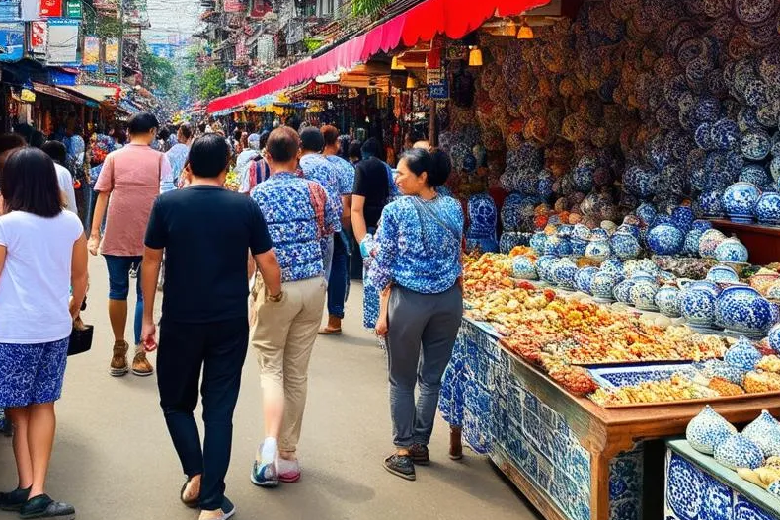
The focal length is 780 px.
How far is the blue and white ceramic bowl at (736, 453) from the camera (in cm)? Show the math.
Opposite edges: (722, 441), (756, 468)
Actual size ~ 14.5 cm
Size in the image = sqrt((756 - 722)**2 + (468 - 441)**2) = 43 px
Distance from the camera = focal length * actual size / size in the image = 780 * 14.5 / 43 = 263.0 cm
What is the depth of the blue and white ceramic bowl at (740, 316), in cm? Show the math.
Opposite edges: (714, 313), (773, 313)
Actual size ~ 31.6 cm
Size in the image = 773 - 714 = 59 px
Distance from the camera = focal length * actual size / size in the image = 780 * 31.6 / 59 = 417.8 cm
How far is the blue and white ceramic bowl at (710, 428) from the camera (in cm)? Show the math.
Opposite edges: (692, 447), (724, 417)
Actual size ~ 15.1 cm
Size in the image = sqrt((724 - 692)**2 + (447 - 417)**2) = 44 px
Distance from the camera = focal length * actual size / size in the image = 780 * 15.1 / 44 = 267.7 cm
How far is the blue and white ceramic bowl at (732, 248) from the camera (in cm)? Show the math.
Opposite edges: (712, 251), (748, 251)
Actual size ~ 23.3 cm
Size in the image = 748 - 712 = 36 px
Distance from the camera = focal length * actual size / size in the image = 780 * 23.3 / 36 = 504.8 cm
